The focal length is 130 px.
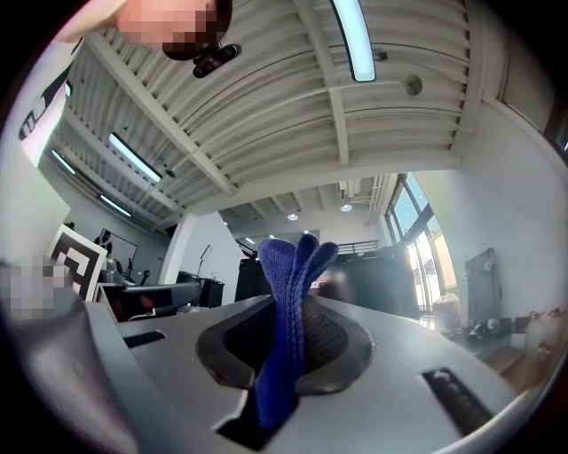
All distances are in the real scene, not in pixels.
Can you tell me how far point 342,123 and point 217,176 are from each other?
1.91m

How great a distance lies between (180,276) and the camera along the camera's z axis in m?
2.51

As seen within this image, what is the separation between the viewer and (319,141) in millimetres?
1568

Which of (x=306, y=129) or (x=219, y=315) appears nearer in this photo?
(x=219, y=315)

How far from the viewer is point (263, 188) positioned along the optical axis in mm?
2129

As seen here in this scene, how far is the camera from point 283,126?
4.620 feet

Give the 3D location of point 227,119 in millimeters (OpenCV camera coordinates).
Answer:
(-747, -1349, 1305)

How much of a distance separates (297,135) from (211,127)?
1.14 m

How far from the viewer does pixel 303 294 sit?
0.302 feet

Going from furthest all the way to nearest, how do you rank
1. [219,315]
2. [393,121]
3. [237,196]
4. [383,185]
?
[383,185]
[237,196]
[393,121]
[219,315]

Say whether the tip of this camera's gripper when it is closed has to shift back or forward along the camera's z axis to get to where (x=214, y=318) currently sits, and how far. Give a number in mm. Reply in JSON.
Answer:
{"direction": "back", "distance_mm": 43}

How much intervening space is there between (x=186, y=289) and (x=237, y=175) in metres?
2.32

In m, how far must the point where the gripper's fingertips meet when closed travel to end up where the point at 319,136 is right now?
1.90

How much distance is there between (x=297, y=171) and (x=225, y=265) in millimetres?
3989

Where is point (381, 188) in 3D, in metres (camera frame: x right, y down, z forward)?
(3.786, -1.625, 4.713)

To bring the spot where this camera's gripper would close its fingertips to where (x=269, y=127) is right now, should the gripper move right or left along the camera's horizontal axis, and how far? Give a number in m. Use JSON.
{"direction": "left", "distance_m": 0.227}

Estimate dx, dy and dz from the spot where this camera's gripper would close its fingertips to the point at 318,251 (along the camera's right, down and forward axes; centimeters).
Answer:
(3.2, -3.4, 0.1)

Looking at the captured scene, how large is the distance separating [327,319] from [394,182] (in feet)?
19.40

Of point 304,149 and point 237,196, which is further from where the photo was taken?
point 237,196

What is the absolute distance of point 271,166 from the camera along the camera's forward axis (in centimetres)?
197.2

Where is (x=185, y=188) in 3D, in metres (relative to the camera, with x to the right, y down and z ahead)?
(-2.200, -0.851, 2.391)

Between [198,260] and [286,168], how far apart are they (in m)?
3.15

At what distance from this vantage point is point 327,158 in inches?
70.03

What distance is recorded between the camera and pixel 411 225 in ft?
11.41

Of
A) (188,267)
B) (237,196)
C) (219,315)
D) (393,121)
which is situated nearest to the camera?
(219,315)

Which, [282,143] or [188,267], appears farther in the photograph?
[188,267]

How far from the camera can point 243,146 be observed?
65.17 inches
